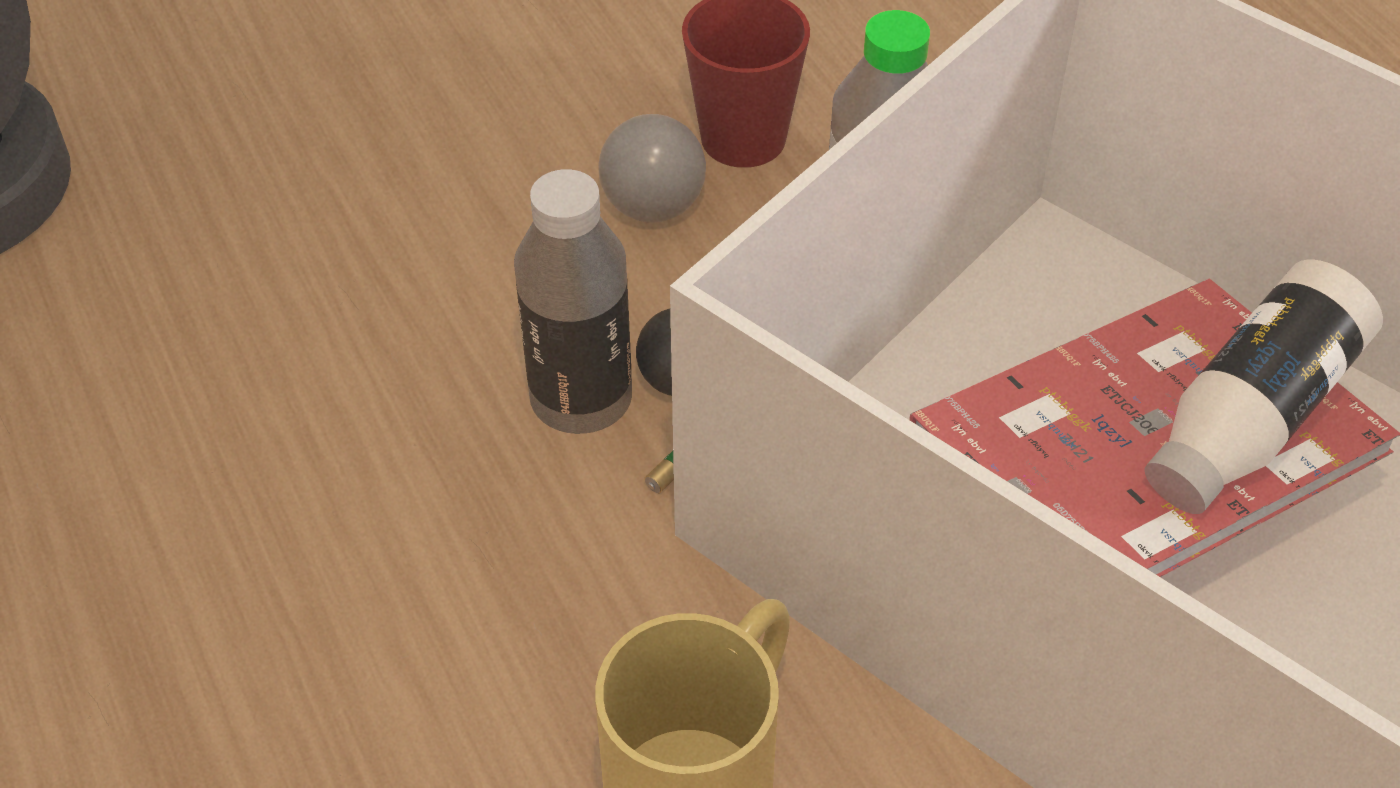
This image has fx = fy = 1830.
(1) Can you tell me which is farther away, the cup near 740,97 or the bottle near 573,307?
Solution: the cup
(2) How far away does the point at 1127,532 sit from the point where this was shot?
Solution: 76.2cm
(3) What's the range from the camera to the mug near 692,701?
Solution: 76.0cm
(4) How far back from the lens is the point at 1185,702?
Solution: 65.3cm
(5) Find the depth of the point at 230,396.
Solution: 90.1cm
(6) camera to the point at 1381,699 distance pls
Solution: 78.9cm
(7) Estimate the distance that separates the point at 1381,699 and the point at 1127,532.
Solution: 14.0cm
